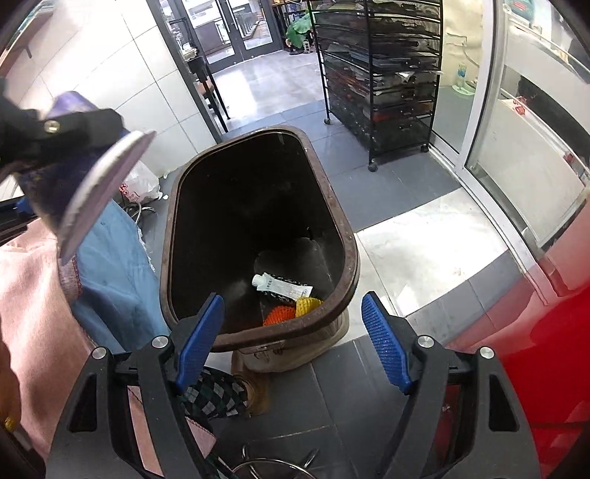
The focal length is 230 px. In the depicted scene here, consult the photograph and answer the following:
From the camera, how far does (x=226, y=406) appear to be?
0.368 metres

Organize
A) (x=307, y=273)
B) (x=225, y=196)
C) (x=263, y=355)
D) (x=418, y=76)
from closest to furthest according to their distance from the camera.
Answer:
(x=225, y=196)
(x=263, y=355)
(x=307, y=273)
(x=418, y=76)

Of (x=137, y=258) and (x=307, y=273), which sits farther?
(x=307, y=273)

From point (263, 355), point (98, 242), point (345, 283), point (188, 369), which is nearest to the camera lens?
point (188, 369)

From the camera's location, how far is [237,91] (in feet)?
7.272

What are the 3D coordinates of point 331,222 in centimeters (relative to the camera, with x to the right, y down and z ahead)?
(3.8, -1.8, 24.3)

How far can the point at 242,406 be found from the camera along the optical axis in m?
0.419

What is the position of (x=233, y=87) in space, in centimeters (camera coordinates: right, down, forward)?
(-76.9, -189.3, 235.5)

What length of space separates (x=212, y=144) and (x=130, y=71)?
2.301 feet

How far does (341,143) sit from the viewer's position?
3.514ft

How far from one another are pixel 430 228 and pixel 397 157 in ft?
1.299

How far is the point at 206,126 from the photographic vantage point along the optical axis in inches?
45.26

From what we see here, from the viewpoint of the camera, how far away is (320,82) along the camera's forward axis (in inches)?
73.78

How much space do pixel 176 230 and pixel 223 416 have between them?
0.414 metres

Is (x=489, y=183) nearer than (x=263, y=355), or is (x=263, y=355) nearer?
(x=263, y=355)

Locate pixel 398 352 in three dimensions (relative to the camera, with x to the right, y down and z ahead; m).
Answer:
(0.036, 0.040, 0.068)

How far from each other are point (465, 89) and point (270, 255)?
6.385 feet

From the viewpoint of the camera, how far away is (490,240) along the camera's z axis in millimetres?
655

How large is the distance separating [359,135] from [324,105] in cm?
53.7

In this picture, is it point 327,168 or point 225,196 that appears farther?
point 327,168

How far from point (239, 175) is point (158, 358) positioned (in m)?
0.360

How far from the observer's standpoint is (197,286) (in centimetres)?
28.5

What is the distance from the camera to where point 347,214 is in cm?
84.9
